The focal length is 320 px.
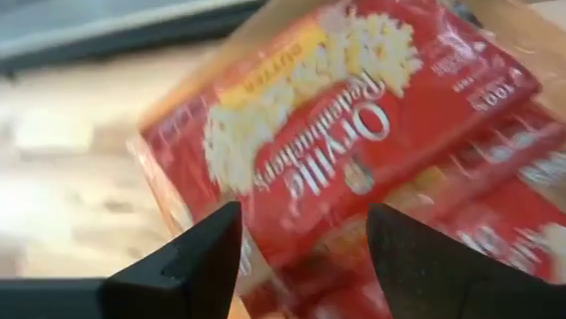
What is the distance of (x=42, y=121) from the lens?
34.5 centimetres

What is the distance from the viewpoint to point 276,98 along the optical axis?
16.2cm

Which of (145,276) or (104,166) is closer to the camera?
(145,276)

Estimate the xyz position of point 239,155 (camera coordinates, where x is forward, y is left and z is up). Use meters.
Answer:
(0.158, 0.022, 0.002)

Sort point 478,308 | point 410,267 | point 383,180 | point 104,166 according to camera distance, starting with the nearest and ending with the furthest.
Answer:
point 478,308 → point 410,267 → point 383,180 → point 104,166

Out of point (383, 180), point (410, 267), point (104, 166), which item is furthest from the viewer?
point (104, 166)

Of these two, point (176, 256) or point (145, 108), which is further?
point (145, 108)

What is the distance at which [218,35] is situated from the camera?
275 millimetres

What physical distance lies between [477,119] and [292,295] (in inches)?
4.34

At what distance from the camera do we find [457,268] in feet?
0.211

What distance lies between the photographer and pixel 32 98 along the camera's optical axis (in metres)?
0.365

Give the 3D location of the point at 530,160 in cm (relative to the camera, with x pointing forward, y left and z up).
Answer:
(13.5, -10.3, 0.0)

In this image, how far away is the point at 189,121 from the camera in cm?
17.3

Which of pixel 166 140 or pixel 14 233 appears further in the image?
pixel 14 233

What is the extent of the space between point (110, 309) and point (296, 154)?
0.119m

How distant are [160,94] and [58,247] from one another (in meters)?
0.166

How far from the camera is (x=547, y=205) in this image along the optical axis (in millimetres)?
132

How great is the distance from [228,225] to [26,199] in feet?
1.116

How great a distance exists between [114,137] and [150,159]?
0.147 meters

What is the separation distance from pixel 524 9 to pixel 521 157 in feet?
0.219

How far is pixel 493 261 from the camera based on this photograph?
2.66 inches

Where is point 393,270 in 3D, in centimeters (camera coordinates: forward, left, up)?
(8.7, -3.0, -3.0)

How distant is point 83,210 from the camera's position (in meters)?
0.285
